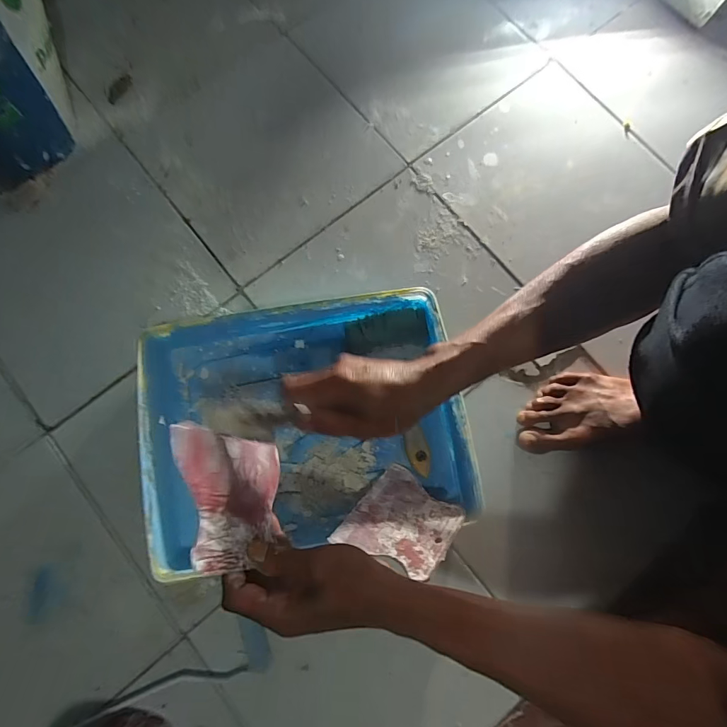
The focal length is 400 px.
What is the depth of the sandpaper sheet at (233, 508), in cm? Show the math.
Edges: (202, 425), (202, 576)
Actual size ~ 12.6 cm
Size in the image = 576 - 425 = 151 px
Depth = focal length * actual size / size in the image = 400 * 12.6 / 151 = 33.4 cm
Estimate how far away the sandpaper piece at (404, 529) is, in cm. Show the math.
Edges: (360, 499), (444, 560)
Actual size ~ 11.5 cm
Size in the image = sqrt((444 - 360)**2 + (560 - 499)**2) = 104 px
Depth = focal length * actual size / size in the image = 400 * 11.5 / 104 = 44.2 cm
